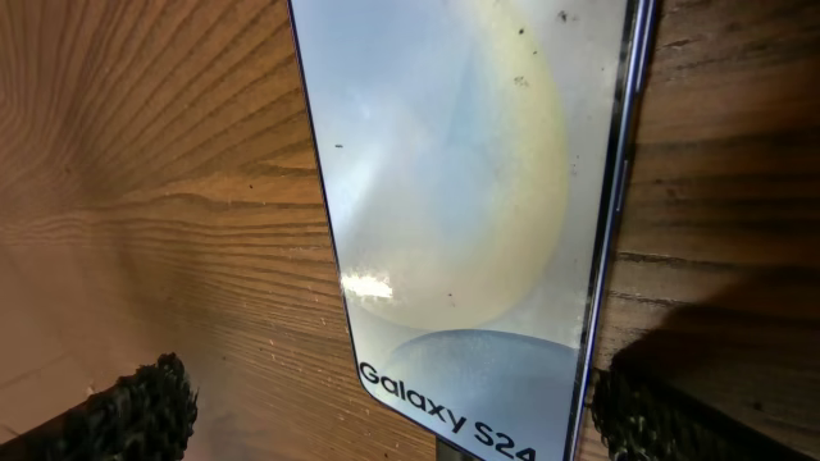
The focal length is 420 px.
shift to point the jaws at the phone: right 1.2 centimeters, up 6.1 centimeters
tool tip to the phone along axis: 1.1 centimeters
